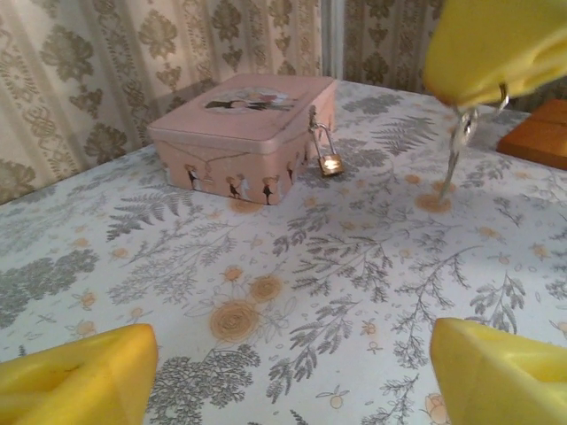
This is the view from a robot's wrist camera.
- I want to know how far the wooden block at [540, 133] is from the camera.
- 0.484 metres
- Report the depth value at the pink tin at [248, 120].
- 0.419 metres
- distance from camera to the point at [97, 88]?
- 0.513 metres
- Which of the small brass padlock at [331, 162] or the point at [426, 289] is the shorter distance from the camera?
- The point at [426, 289]
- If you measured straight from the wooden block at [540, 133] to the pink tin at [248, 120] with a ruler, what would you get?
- 0.412 metres
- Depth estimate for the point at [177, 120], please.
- 0.436 metres
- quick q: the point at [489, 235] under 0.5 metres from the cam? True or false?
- True
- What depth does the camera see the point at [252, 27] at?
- 0.677 metres
